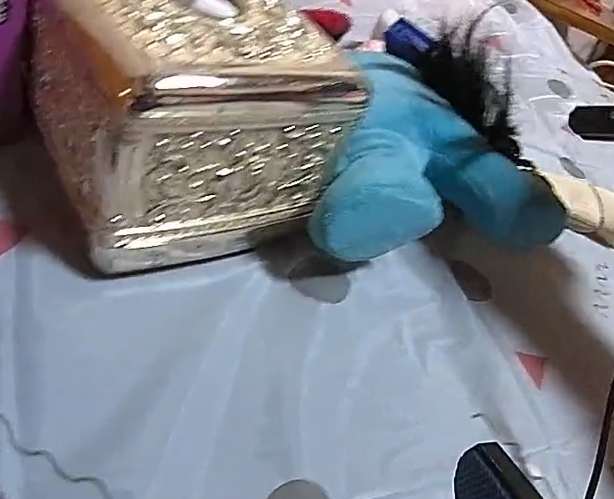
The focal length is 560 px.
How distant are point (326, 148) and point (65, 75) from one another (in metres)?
0.117

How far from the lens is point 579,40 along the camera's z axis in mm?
1203

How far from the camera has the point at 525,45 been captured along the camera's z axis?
0.602m

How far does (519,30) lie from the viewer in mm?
771

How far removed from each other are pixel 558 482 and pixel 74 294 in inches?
9.56

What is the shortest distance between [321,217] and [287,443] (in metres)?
0.098

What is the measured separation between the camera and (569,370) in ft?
0.961

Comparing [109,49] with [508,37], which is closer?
[109,49]

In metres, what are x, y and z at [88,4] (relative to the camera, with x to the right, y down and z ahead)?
(-0.084, -0.101, 0.197)

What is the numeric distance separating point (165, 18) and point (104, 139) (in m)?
0.055

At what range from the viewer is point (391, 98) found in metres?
0.301

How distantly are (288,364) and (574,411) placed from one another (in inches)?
6.52

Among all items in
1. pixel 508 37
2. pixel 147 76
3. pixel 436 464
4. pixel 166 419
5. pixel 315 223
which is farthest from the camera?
pixel 508 37

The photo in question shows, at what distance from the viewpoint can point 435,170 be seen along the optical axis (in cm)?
30.4

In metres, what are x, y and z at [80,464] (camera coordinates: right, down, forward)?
(-0.078, 0.076, 0.173)

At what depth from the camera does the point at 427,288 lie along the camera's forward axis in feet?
0.979

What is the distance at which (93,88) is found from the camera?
0.619 feet

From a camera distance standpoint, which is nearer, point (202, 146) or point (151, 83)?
point (151, 83)

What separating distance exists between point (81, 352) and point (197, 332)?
50mm

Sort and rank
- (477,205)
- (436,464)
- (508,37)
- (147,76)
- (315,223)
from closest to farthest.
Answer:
(147,76)
(436,464)
(315,223)
(477,205)
(508,37)

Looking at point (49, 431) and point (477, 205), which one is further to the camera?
point (477, 205)

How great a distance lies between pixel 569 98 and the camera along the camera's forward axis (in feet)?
1.856

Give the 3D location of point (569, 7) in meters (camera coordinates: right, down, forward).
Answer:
(0.564, -0.502, 0.996)
